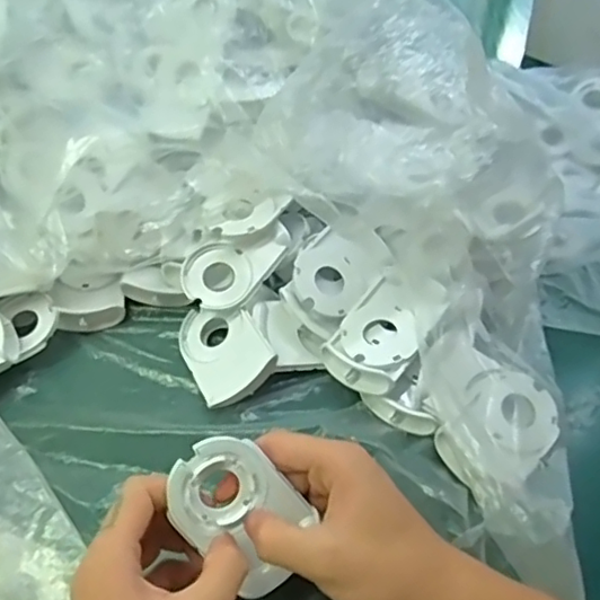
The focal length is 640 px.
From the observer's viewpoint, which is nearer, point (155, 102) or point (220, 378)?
point (220, 378)

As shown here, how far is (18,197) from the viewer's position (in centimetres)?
50.4

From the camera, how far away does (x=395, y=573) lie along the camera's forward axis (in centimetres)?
30.0

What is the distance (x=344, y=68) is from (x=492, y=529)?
0.30 meters

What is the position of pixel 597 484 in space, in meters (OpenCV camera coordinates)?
(0.189, 0.118, 0.408)

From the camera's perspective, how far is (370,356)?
43.1 cm

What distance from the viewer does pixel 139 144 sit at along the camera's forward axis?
0.53 m

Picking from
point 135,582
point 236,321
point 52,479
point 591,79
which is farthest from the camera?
point 591,79

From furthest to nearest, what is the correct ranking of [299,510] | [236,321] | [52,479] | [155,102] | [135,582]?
[155,102], [236,321], [52,479], [299,510], [135,582]

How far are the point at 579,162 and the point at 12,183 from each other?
505 millimetres

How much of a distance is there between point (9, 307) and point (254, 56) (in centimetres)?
26.6

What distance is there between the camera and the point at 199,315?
1.568 feet

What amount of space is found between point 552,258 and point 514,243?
0.06 m

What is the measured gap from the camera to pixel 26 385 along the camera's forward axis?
0.46 metres

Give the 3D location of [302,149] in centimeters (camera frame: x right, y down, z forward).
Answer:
(0.2, -9.7, 41.4)

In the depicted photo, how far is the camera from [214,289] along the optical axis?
0.47m

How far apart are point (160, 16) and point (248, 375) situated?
334mm

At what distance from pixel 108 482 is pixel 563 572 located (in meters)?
0.28

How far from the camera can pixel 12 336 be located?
1.497 feet

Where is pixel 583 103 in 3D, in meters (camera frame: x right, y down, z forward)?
(0.282, -0.196, 0.637)

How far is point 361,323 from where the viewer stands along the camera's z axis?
0.45 meters

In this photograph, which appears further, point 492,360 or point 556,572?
point 492,360

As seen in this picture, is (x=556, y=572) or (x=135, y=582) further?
(x=556, y=572)
